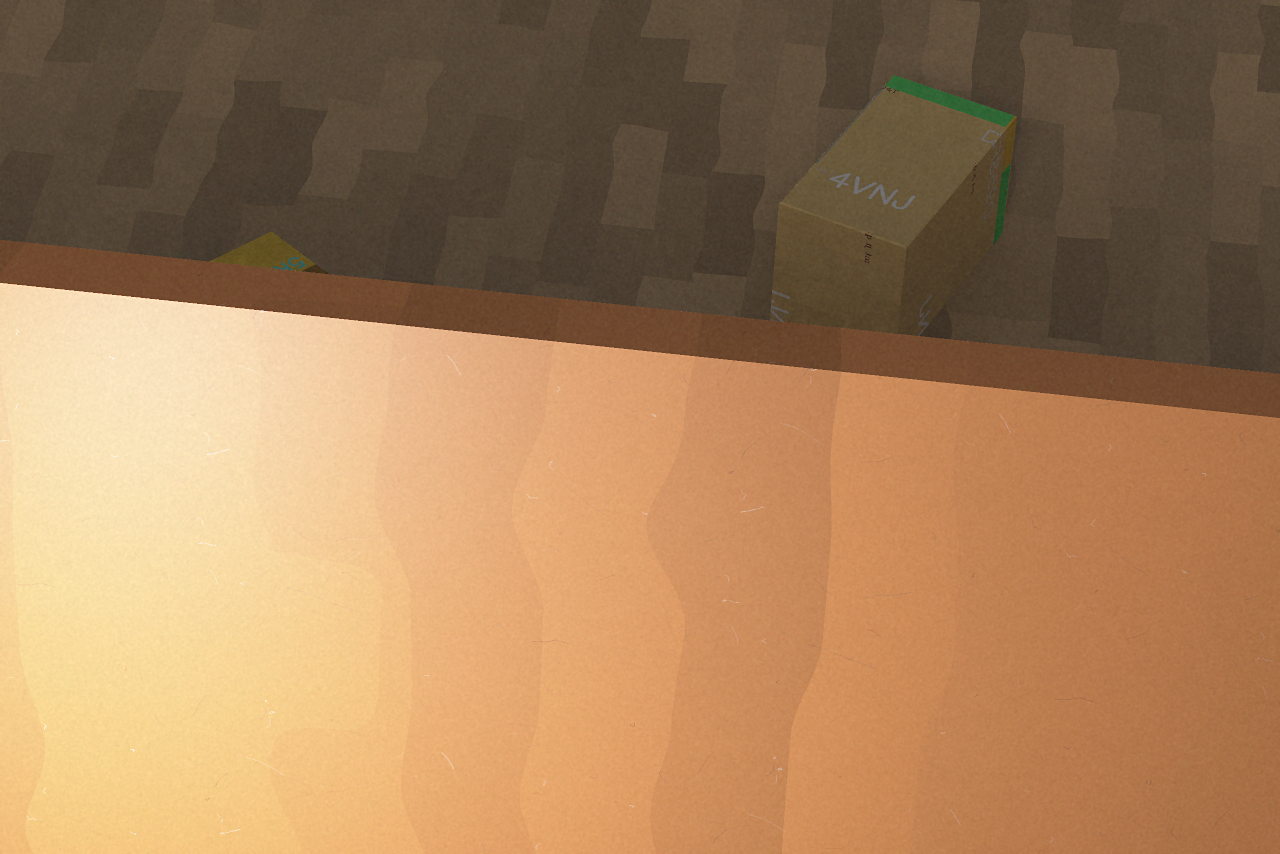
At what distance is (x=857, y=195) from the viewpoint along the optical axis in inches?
78.40

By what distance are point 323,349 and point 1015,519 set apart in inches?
8.12

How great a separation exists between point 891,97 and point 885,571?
863 mm

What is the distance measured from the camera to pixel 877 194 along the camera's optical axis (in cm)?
199.3

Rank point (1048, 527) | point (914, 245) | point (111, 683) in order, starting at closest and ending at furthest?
point (1048, 527) < point (111, 683) < point (914, 245)

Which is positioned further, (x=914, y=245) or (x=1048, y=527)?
(x=914, y=245)

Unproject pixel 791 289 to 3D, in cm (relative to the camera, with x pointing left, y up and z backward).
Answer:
(-7.4, 6.7, -201.2)

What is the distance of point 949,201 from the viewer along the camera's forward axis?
1997 millimetres

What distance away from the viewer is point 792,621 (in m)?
1.24

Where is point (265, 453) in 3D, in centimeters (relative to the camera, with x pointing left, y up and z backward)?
(11.0, -0.8, -121.9)

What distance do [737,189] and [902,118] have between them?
11.3cm

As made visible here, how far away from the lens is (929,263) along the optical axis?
200.2 centimetres

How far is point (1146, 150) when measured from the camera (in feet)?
7.07

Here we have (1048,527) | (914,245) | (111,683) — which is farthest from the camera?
(914,245)

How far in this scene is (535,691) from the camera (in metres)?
1.27

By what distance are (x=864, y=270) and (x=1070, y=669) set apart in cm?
76.2

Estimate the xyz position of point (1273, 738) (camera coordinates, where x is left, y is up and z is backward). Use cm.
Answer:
(-19.0, -9.4, -124.3)

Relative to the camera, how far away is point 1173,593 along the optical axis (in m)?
1.21

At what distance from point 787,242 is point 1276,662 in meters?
0.80

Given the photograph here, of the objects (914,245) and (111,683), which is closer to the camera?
(111,683)

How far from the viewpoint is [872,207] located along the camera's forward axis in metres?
1.98

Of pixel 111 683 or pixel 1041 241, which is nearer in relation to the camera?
pixel 111 683
